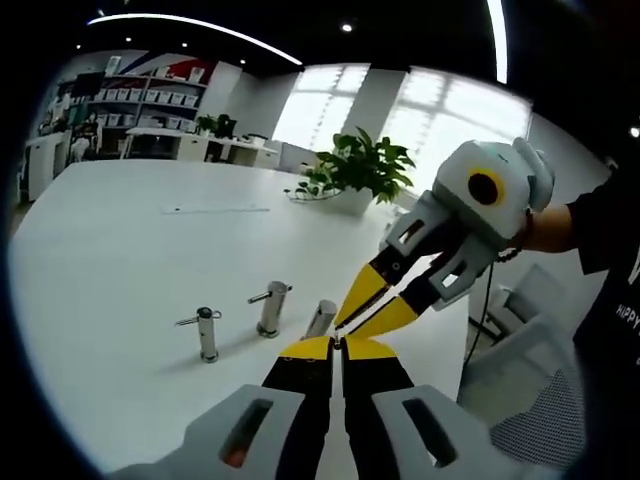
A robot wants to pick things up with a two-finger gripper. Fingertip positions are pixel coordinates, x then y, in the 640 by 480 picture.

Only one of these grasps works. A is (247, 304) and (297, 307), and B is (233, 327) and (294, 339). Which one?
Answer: A

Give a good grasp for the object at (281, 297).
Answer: [[241, 300], [299, 321]]

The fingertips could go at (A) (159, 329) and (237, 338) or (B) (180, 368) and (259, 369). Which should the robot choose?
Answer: A

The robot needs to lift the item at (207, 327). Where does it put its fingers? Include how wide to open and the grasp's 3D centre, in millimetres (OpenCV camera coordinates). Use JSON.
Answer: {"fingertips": [[175, 350], [218, 320]], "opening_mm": 53, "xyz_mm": [-113, 76, 140]}

